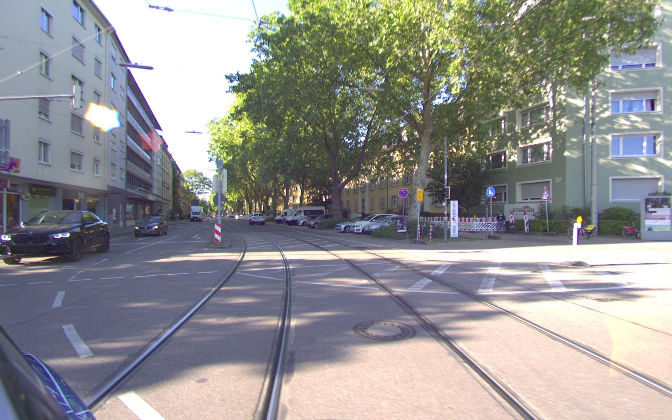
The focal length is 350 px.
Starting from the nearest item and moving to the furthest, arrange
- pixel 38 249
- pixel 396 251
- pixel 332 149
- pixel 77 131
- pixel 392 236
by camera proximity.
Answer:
pixel 38 249
pixel 396 251
pixel 392 236
pixel 77 131
pixel 332 149

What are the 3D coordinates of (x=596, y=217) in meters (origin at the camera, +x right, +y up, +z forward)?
(15.82, -0.53, 20.79)

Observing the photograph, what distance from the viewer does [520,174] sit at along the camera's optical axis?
27.9 metres

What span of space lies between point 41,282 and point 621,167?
31.0 metres

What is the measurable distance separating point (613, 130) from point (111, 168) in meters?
41.3

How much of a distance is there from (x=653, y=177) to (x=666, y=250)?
14.1 meters

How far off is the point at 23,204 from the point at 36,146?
12.6 ft

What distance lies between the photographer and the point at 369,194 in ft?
183

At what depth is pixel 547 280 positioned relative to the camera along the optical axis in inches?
308

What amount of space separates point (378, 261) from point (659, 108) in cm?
2477

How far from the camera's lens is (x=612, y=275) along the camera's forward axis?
835 cm

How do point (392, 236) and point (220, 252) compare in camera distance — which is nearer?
point (220, 252)

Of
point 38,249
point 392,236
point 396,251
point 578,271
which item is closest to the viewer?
point 578,271

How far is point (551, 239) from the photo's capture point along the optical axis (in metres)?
19.2

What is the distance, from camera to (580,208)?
2198 centimetres

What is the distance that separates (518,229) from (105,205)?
3358 cm

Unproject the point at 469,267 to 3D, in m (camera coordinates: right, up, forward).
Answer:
(3.81, -1.58, 9.59)

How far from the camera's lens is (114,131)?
34460 mm

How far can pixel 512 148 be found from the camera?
28.8 meters

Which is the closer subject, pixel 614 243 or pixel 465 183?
pixel 614 243

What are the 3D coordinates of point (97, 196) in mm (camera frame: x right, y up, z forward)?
(-19192, 1006, 28742)

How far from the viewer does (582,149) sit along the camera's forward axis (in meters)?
24.2

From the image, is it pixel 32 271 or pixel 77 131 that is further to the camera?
pixel 77 131
